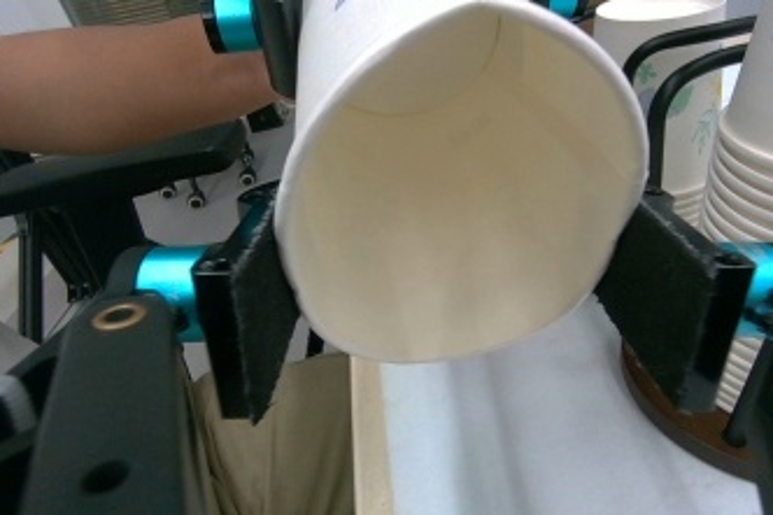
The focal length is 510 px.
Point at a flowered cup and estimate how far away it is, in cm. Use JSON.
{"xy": [466, 168], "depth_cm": 12.9}
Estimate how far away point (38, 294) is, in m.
1.387
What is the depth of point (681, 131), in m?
0.225
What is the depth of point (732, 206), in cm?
16.1
